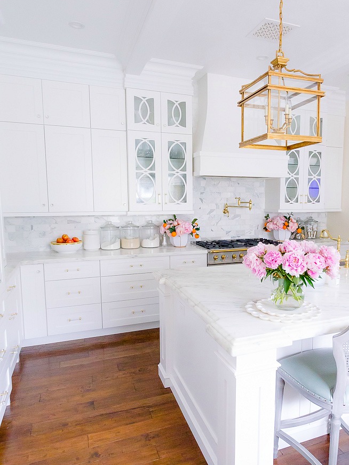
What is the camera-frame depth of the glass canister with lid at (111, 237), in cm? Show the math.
Edges: (109, 221), (109, 250)
Real size across the view ≈ 32.2 cm
Size in pixels = 250 - 221 = 29 px
Focal length ≈ 340 px
Distance from the camera = focal length × real size / size in pixels = 340 × 32.2 / 29 = 377.5 cm
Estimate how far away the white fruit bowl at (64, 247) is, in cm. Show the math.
Edges: (51, 248), (81, 247)
Real size across the view ≈ 32.0 cm
Size in pixels = √((81 - 51)² + (248 - 247)²) = 30 px
Distance from the camera = focal length × real size / size in pixels = 340 × 32.0 / 30 = 362.7 cm
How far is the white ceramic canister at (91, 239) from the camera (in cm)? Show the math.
Edges: (91, 229), (91, 251)
Real size across the view ≈ 24.1 cm
Size in pixels = 251 - 229 = 22 px
Distance from the camera = focal length × real size / size in pixels = 340 × 24.1 / 22 = 372.5 cm
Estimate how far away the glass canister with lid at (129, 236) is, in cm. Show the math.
Edges: (130, 221), (130, 249)
Real size across the view ≈ 32.5 cm
Size in pixels = 249 - 221 = 28 px
Distance from the camera = focal length × real size / size in pixels = 340 × 32.5 / 28 = 394.6 cm
